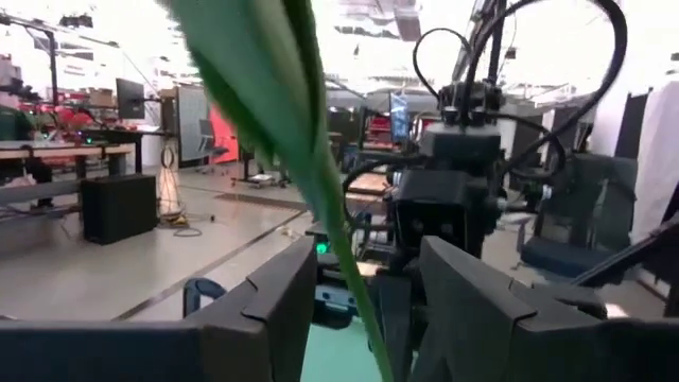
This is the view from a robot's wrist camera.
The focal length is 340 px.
Point (218, 252) has a depth from the camera of 3.1 m.
Point (647, 194) sits 2.6 m from the camera.
Measured in 3D, the distance from point (460, 339) to point (143, 30) is 5.6 m.
Looking through the camera, point (335, 271) is about 0.2 m away.
distance from point (91, 302) to point (647, 194) is roughly 4.1 m
From the lens, point (91, 302) is about 2.2 m away.
Straight-line distance, point (218, 252) to point (528, 63): 4.3 m.
Looking at point (460, 339) and point (143, 30), what sits nearer the lens is point (460, 339).
